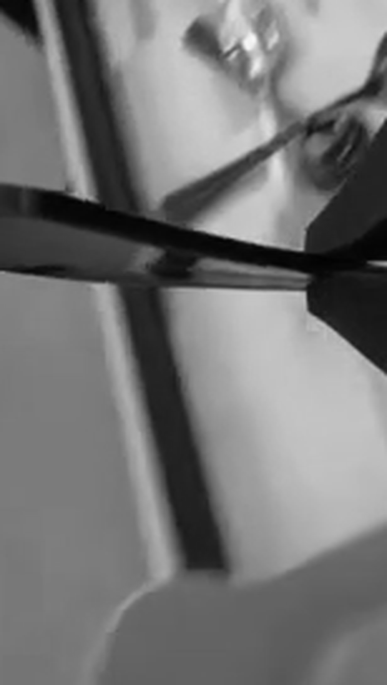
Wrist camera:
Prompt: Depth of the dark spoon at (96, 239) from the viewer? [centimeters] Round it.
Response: 9

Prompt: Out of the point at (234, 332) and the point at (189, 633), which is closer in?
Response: point at (189, 633)

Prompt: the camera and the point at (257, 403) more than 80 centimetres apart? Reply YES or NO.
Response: NO

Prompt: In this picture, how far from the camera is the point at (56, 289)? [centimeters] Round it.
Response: 181

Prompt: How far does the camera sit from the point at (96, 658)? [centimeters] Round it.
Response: 27

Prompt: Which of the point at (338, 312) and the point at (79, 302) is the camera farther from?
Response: point at (79, 302)

